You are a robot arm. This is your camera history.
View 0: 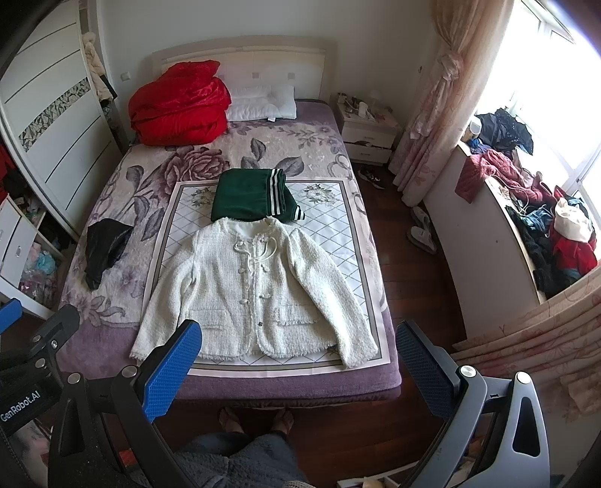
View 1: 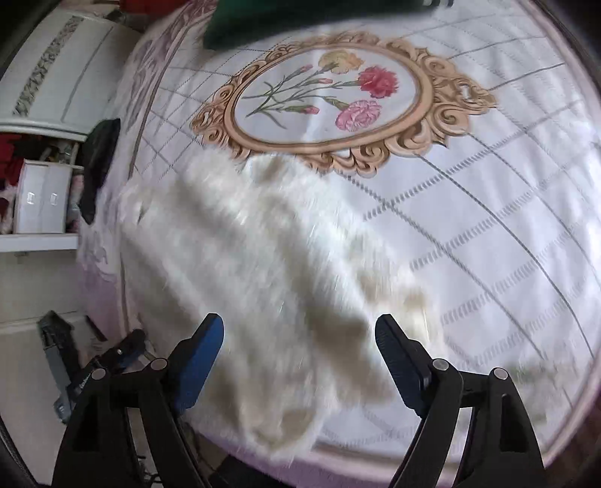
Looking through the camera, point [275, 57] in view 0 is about 107.0 cm away.
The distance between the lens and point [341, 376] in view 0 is 56.3 cm.
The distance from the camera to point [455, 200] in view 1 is 19.2 cm.
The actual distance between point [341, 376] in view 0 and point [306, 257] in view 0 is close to 37.7 cm.
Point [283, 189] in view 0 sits 84.2 cm from the camera.
